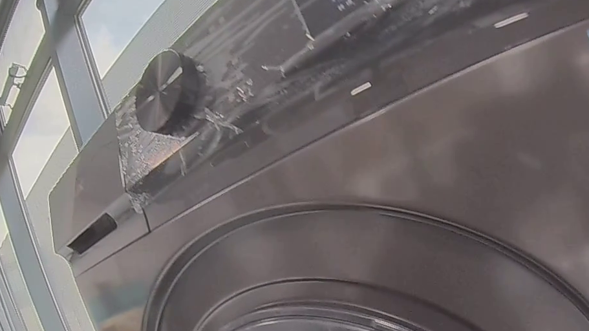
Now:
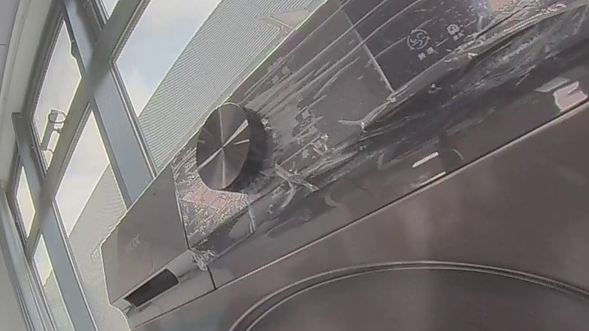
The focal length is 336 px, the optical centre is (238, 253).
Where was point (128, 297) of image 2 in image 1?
[71, 244]
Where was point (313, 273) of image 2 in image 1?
[236, 214]
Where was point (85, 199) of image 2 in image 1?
[43, 160]
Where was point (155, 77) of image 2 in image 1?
[124, 37]
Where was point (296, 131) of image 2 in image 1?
[225, 76]
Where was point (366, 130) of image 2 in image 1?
[285, 76]
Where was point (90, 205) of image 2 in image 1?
[48, 166]
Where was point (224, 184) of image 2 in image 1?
[158, 126]
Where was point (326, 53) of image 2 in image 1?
[258, 5]
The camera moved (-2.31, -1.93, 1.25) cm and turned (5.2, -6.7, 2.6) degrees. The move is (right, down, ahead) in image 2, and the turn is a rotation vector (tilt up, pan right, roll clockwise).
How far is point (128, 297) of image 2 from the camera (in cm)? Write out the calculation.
Match in image 1: (71, 244)
Lens distortion: too large to triangulate
Depth by eye ≈ 39.0 cm
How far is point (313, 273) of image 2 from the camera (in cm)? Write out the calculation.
Match in image 1: (236, 214)
Lens distortion: small
Corrected for the turn = (236, 214) rotated by (-5.2, 6.7, -2.6) degrees = (274, 244)
Disparity in x = 274 - 313 = -39 px
Pixels from centre = 274 - 238 = 36 px
Depth = (focal length * move right - pixels from centre * move ahead) / disparity = (336 * (-2.31) - 36 * 1.25) / (-39) = (-776.16 - 45) / (-39) = -821.16 / (-39) = 21.1 cm
